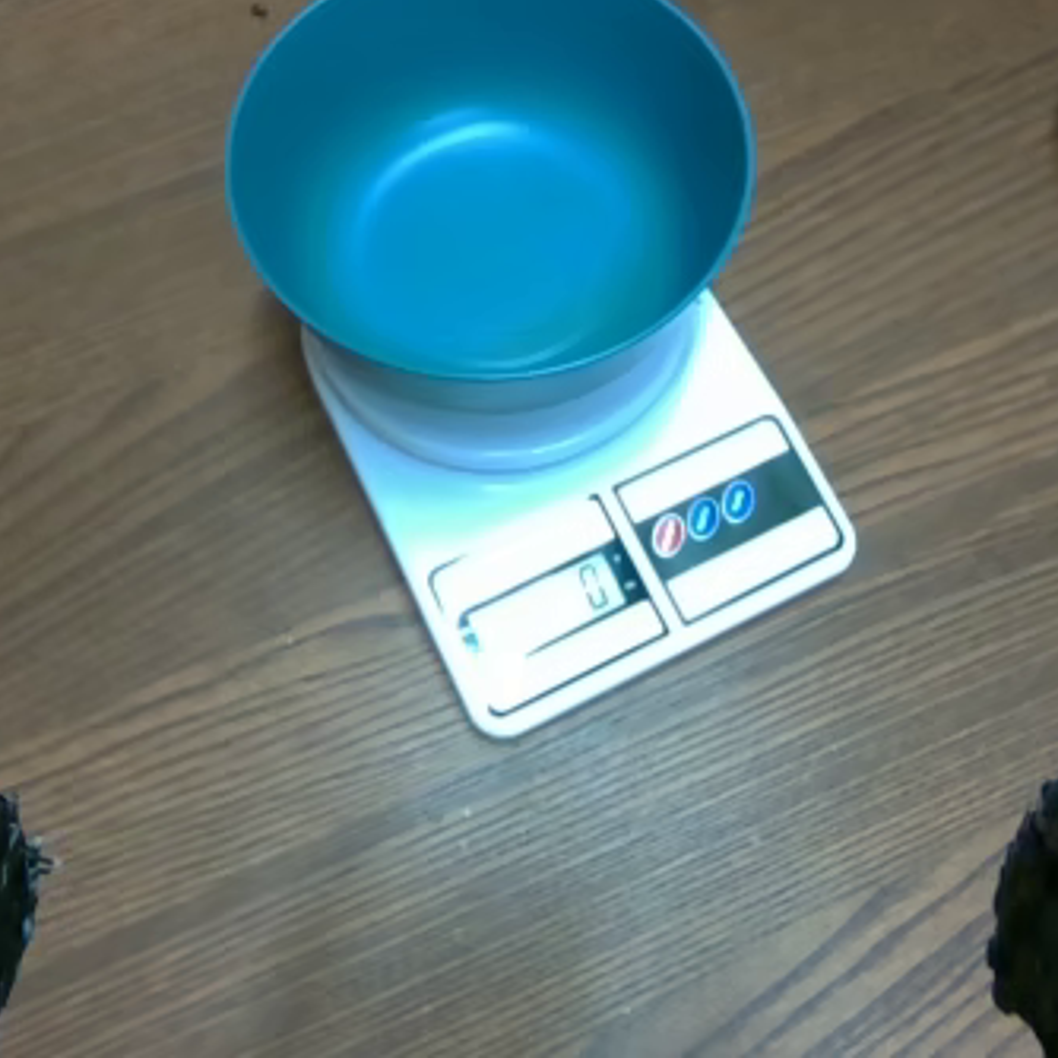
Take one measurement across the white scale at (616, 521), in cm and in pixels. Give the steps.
Real span ≈ 15.1 cm
Opposite edges: (392, 543), (763, 372)
Apparent span = sqrt((763 - 392)^2 + (543 - 372)^2) = 409 px
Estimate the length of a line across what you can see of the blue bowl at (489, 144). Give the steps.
Real span ≈ 16.6 cm
Opposite edges: (229, 163), (752, 163)
Apparent span = 752 - 229 = 523 px
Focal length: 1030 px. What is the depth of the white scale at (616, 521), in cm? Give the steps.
Distance = focal length * real span / apparent span = 1030 * 15.1 / 409 = 38.0 cm
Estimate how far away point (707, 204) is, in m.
0.348
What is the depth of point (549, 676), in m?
0.351
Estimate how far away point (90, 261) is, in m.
0.430
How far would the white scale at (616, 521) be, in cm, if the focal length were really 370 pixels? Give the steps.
Distance = focal length * real span / apparent span = 370 * 15.1 / 409 = 13.7 cm
